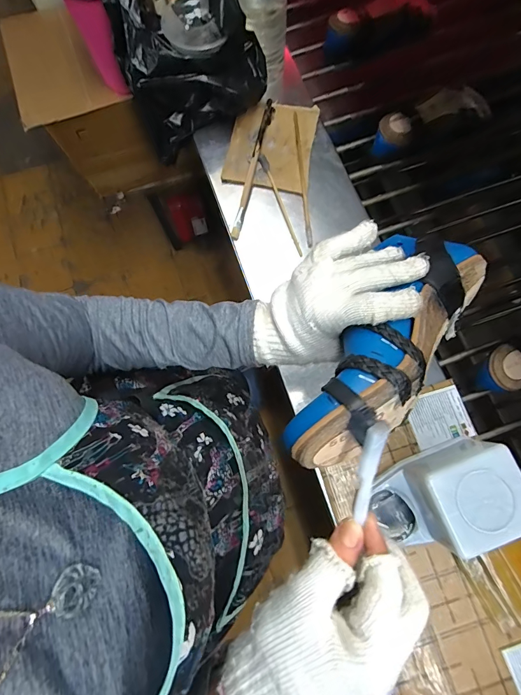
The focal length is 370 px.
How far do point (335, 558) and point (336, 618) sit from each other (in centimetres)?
3.4

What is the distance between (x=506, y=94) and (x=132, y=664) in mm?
1085

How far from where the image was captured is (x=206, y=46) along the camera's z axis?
1.755 feet

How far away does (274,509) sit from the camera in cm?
46.4

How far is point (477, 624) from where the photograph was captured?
50.3 cm

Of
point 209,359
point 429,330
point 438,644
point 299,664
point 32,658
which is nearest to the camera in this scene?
point 32,658

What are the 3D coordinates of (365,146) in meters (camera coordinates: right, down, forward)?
(0.208, -0.400, 0.695)

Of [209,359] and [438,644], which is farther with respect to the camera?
[438,644]

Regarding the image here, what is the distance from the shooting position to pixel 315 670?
0.719ft

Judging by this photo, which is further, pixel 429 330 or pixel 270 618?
pixel 429 330

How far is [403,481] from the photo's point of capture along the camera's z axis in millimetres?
506

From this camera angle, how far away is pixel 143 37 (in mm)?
525

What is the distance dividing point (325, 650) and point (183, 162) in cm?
108.8

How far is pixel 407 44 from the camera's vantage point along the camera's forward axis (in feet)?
2.376

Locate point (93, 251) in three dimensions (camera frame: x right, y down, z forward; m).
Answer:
(-0.715, -0.419, 1.544)

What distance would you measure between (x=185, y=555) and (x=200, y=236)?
4.663 ft

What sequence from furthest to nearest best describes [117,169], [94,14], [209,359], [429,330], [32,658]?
1. [117,169]
2. [94,14]
3. [209,359]
4. [429,330]
5. [32,658]

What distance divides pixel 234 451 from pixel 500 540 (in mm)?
315

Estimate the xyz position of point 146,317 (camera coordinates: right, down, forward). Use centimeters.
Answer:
(-11.1, -3.1, 35.6)

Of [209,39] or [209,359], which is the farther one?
[209,39]

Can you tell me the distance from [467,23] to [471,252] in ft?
2.728

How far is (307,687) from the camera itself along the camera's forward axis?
0.220m

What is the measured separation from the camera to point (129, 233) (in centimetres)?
153.2
